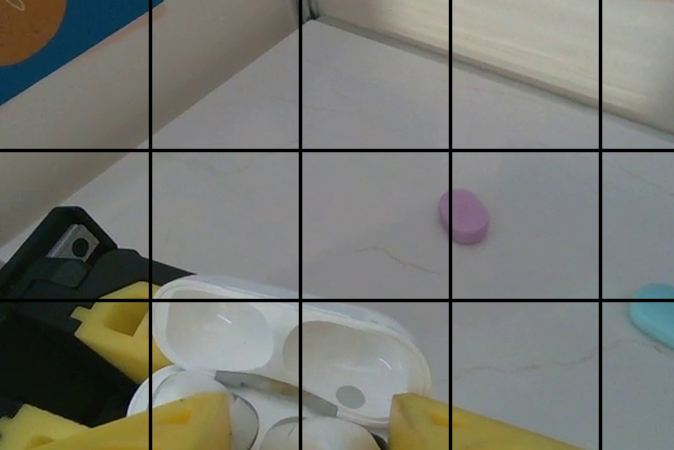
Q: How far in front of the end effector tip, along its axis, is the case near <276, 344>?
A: ~0.007 m.
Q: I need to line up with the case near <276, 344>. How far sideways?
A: 0.007 m to the left.
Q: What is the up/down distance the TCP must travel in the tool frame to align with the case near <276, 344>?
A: 0.011 m up.
